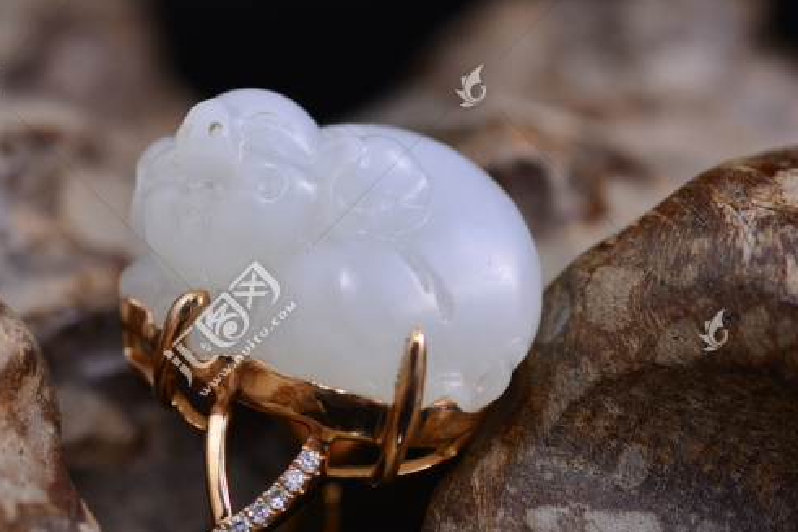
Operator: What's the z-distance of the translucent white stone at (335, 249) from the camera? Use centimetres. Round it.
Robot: approximately 7 centimetres
